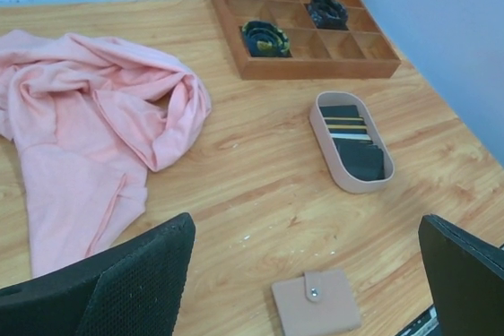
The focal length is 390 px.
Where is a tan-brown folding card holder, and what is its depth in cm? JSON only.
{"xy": [318, 310], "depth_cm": 48.2}
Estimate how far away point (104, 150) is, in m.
0.498
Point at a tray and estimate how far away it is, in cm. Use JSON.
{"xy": [352, 53], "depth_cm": 81.0}
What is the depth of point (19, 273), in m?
0.402
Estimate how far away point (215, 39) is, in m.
0.715
